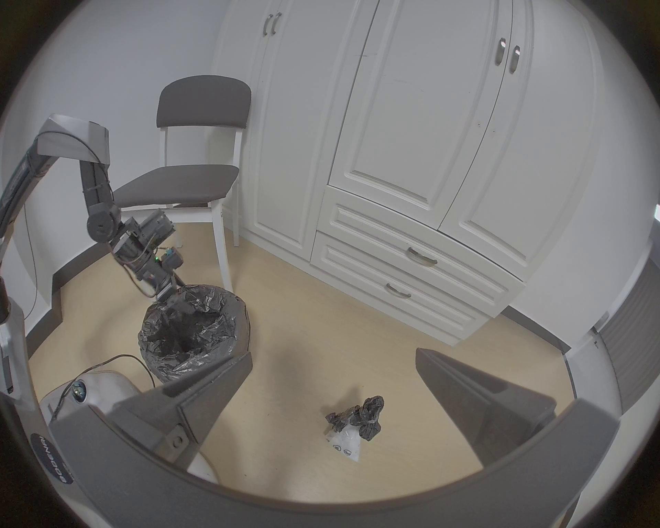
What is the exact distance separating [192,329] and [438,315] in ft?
2.797

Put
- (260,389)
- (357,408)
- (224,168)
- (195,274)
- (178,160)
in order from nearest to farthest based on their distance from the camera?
(357,408)
(260,389)
(224,168)
(195,274)
(178,160)

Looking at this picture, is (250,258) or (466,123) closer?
(466,123)

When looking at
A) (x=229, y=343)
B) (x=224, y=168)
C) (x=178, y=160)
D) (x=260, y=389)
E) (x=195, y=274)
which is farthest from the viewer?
(x=178, y=160)

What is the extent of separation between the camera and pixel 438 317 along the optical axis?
659mm

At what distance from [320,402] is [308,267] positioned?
574 mm

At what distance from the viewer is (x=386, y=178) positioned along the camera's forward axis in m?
0.506

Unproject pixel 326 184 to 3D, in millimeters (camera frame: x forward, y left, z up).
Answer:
(599, 11, 283)

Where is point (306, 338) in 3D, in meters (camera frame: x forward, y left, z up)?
(0.618, 0.084, -0.271)

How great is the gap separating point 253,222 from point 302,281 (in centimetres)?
39.3

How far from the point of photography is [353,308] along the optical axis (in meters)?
0.782

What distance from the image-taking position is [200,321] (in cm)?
38.6

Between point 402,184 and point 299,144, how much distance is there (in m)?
0.386

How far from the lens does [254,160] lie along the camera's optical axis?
0.671 meters

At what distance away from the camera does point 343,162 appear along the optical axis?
1.756ft

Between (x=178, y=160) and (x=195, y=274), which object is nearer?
(x=195, y=274)

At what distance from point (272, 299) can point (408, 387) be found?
0.629 metres

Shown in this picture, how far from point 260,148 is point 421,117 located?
1.985 feet

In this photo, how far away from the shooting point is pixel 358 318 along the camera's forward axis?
0.747 meters

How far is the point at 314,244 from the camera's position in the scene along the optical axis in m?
0.761

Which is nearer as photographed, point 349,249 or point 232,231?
point 349,249

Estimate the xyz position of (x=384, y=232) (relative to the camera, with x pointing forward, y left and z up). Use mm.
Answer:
(586, -185, 107)

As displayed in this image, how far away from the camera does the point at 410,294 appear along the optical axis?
2.189 feet
